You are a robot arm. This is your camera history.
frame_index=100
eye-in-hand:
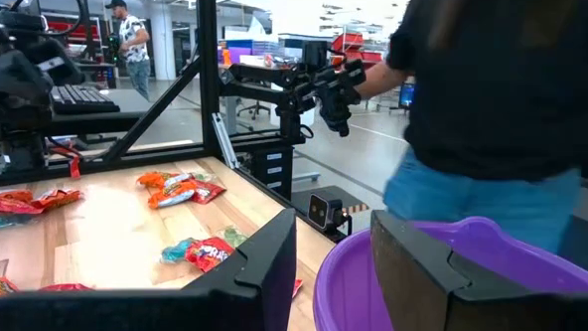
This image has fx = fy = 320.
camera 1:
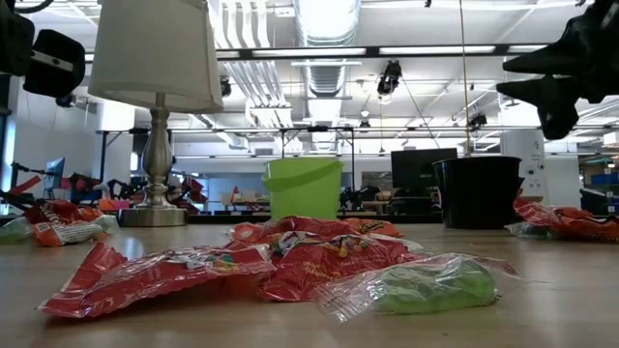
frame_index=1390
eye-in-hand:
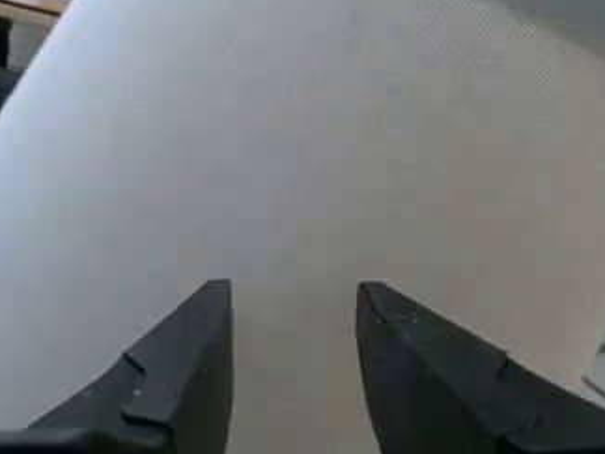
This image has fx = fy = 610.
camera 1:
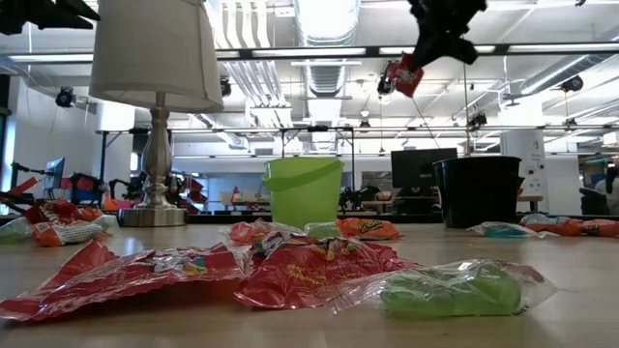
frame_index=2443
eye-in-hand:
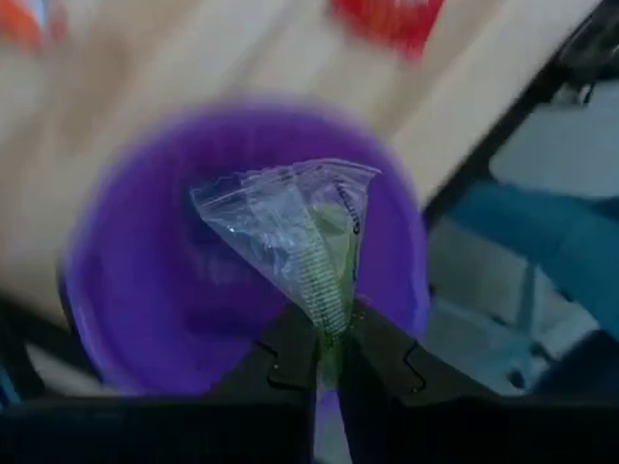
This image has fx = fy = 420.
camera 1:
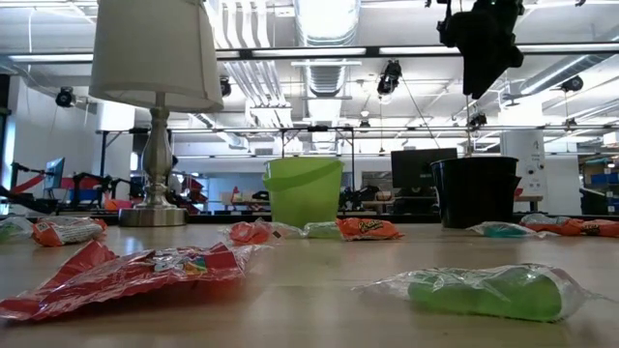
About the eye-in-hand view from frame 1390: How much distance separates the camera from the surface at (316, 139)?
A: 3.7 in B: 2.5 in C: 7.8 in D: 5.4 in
D

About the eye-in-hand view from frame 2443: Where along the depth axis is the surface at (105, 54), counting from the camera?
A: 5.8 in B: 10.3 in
B

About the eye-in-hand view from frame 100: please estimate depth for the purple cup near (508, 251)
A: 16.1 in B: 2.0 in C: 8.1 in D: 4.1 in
C

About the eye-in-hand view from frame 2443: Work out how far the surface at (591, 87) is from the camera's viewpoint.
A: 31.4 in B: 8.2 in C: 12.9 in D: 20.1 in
C

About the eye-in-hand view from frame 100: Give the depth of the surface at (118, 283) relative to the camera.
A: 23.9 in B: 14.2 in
B

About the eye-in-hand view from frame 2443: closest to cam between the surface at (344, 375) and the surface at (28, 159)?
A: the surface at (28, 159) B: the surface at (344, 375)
B

